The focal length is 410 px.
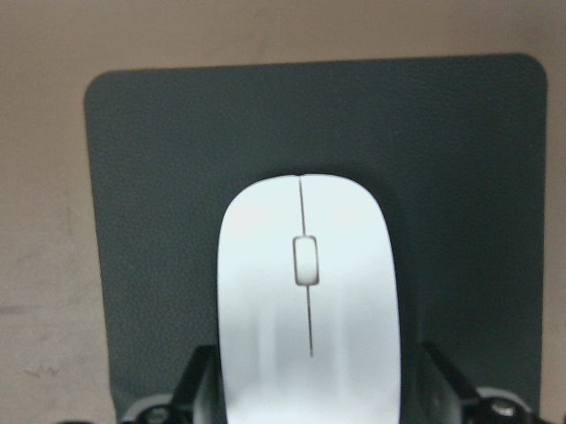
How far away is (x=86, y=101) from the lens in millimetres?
143

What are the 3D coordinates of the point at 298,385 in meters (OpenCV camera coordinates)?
(0.005, 0.056, 0.134)

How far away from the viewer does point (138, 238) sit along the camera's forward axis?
0.485 feet

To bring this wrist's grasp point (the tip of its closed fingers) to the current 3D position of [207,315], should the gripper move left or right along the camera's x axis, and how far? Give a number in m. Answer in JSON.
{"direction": "left", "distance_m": 0.040}

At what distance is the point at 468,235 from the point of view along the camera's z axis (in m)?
0.151

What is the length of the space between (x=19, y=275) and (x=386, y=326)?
13.1cm

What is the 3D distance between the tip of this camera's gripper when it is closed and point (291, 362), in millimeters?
30

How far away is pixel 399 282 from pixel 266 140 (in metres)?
0.071

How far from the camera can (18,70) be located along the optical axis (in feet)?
0.462

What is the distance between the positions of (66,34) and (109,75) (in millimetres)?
20

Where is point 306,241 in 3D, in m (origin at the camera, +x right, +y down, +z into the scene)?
(0.007, 0.009, 0.134)

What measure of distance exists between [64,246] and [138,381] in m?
0.057

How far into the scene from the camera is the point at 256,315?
13.3 centimetres

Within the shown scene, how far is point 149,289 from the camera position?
0.491ft

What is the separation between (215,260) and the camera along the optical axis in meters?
0.149

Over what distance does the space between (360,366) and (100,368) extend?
3.78 inches

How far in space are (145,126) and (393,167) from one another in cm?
8.9

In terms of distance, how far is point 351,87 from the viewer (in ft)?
0.473

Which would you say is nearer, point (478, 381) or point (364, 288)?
point (364, 288)

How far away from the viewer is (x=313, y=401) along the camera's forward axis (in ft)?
0.442

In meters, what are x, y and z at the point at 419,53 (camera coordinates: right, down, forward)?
(0.048, -0.057, 0.145)

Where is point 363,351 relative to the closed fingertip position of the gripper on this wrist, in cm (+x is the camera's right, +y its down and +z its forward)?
(1.4, -1.2, -2.5)
